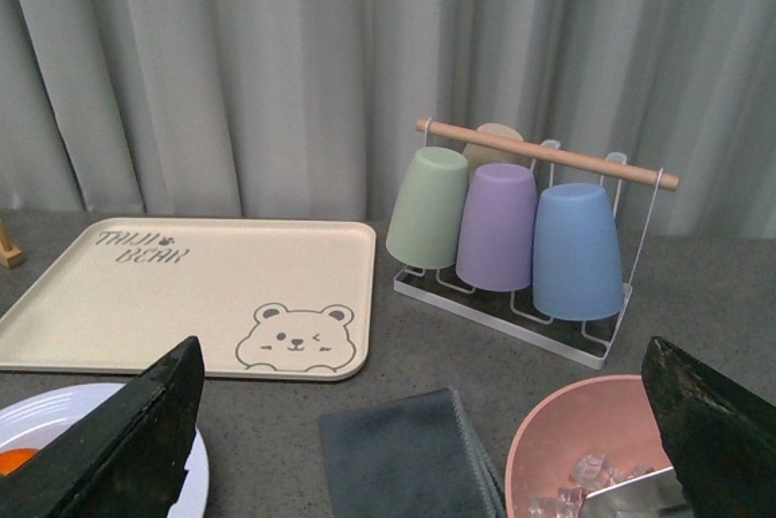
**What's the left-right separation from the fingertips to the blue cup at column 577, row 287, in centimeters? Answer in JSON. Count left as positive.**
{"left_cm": -16.9}

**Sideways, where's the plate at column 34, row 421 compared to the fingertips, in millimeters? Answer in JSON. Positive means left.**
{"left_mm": 274}

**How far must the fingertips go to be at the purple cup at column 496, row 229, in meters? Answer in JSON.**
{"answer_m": 0.399}

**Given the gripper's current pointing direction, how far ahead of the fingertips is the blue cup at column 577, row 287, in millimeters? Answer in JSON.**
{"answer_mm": 294}

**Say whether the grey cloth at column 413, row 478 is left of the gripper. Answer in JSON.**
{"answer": false}

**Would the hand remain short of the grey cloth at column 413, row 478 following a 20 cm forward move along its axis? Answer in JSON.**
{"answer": false}

